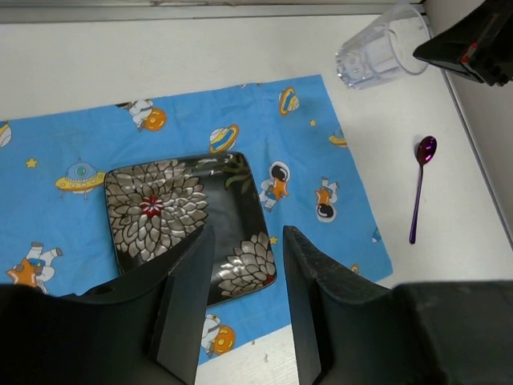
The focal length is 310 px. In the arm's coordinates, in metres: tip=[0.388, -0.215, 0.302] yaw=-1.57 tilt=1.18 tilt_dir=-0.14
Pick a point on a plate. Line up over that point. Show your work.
Plate: at (159, 200)
Where the gripper would land: (182, 264)
Offset right in the picture ≈ -0.035 m
Offset up in the picture ≈ 0.080 m
Picture right, in the arm's axes = (cos(yaw), sin(yaw)) = (cos(-1.57), sin(-1.57)) = (0.001, -1.000)
Picture up, in the arm's axes = (-sin(yaw), cos(yaw)) = (1.000, 0.001)
Move = offset right · picture right + offset up · picture up = -0.035 · (0.001, -1.000) + 0.080 · (1.000, 0.001) = (0.080, 0.035) m
New position = tip + move = (0.388, -0.215) + (0.080, 0.035) = (0.468, -0.180) m
Distance to move = √(0.080² + 0.035²) = 0.087 m
Lined up to begin with (within 0.02 m)? 0.087 ≥ 0.02, so no
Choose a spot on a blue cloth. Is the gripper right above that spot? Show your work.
Blue cloth: at (58, 156)
Where the gripper would land: (182, 264)
Offset right in the picture ≈ -0.159 m
Offset up in the picture ≈ 0.128 m
Picture right, in the arm's axes = (cos(yaw), sin(yaw)) = (cos(-1.57), sin(-1.57)) = (0.001, -1.000)
Picture up, in the arm's axes = (-sin(yaw), cos(yaw)) = (1.000, 0.001)
Move = offset right · picture right + offset up · picture up = -0.159 · (0.001, -1.000) + 0.128 · (1.000, 0.001) = (0.128, 0.159) m
New position = tip + move = (0.388, -0.215) + (0.128, 0.159) = (0.516, -0.056) m
Distance to move = √(0.128² + 0.159²) = 0.204 m
Lined up (within 0.02 m)? 0.204 ≥ 0.02, so no
